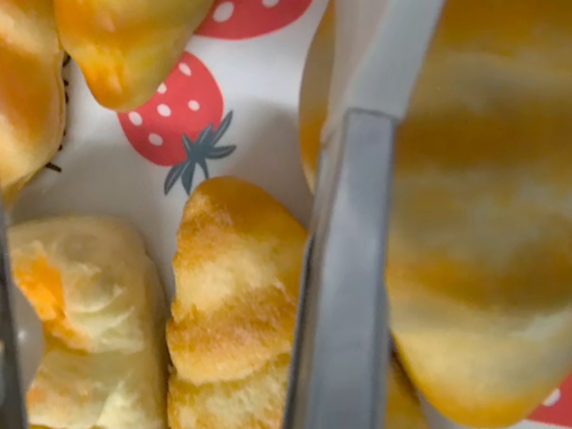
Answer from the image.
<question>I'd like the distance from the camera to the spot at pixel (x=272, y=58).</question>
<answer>15.7 cm or so.</answer>
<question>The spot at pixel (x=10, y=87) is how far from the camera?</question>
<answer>Estimated at 14.6 cm.</answer>
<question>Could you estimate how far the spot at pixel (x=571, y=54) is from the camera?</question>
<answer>Maybe 12.1 cm.</answer>
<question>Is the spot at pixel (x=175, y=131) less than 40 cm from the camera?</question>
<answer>Yep.</answer>
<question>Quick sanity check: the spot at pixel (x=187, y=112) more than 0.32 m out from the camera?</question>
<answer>Nope.</answer>
